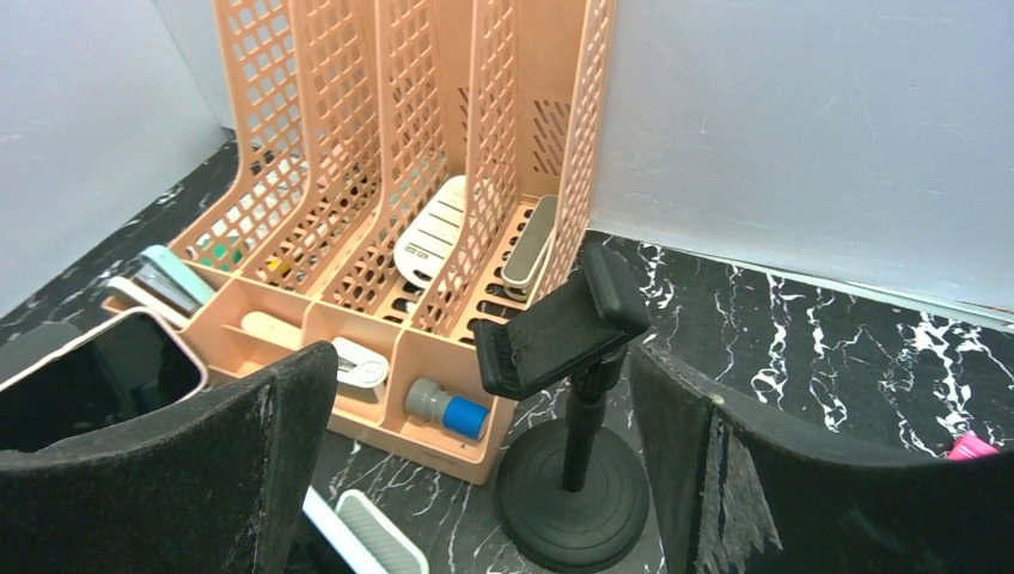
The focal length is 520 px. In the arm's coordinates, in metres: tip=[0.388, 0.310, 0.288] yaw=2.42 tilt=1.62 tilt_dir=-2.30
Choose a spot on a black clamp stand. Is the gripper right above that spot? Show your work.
Black clamp stand: at (572, 483)
Where the gripper would land: below the picture
Offset right in the picture ≈ 0.040 m
Offset up in the picture ≈ 0.058 m
Picture right, in the arm's axes = (cos(yaw), sin(yaw)) = (cos(2.42), sin(2.42)) = (-0.751, 0.661)
Picture up, in the arm's axes = (-sin(yaw), cos(yaw)) = (-0.661, -0.751)
Move = offset right × picture right + offset up × picture up = 0.040 × (-0.751, 0.661) + 0.058 × (-0.661, -0.751) = (-0.068, -0.017) m
New position = tip + move = (0.388, 0.310) + (-0.068, -0.017) = (0.320, 0.293) m
Distance to move = √((-0.068)² + (-0.017)²) = 0.070 m
Lined up (within 0.02 m)? 0.070 ≥ 0.02, so no
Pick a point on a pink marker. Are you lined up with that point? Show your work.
Pink marker: at (970, 443)
Where the gripper would land: below the picture
Offset right in the picture ≈ 0.342 m
Offset up in the picture ≈ 0.085 m
Picture right, in the arm's axes = (cos(yaw), sin(yaw)) = (cos(2.42), sin(2.42)) = (-0.751, 0.661)
Picture up, in the arm's axes = (-sin(yaw), cos(yaw)) = (-0.661, -0.751)
Move = offset right × picture right + offset up × picture up = 0.342 × (-0.751, 0.661) + 0.085 × (-0.661, -0.751) = (-0.313, 0.162) m
New position = tip + move = (0.388, 0.310) + (-0.313, 0.162) = (0.075, 0.472) m
Distance to move = √((-0.313)² + 0.162²) = 0.352 m
Lined up (within 0.02 m)? 0.352 ≥ 0.02, so no
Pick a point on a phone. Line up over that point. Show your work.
Phone: at (124, 371)
Where the gripper would land: below the picture
Offset right in the picture ≈ -0.267 m
Offset up in the picture ≈ 0.118 m
Picture right, in the arm's axes = (cos(yaw), sin(yaw)) = (cos(2.42), sin(2.42)) = (-0.751, 0.661)
Picture up, in the arm's axes = (-sin(yaw), cos(yaw)) = (-0.661, -0.751)
Move = offset right × picture right + offset up × picture up = -0.267 × (-0.751, 0.661) + 0.118 × (-0.661, -0.751) = (0.123, -0.265) m
New position = tip + move = (0.388, 0.310) + (0.123, -0.265) = (0.511, 0.045) m
Distance to move = √(0.123² + (-0.265)²) = 0.292 m
Lined up already (within 0.02 m)? 0.292 ≥ 0.02, so no
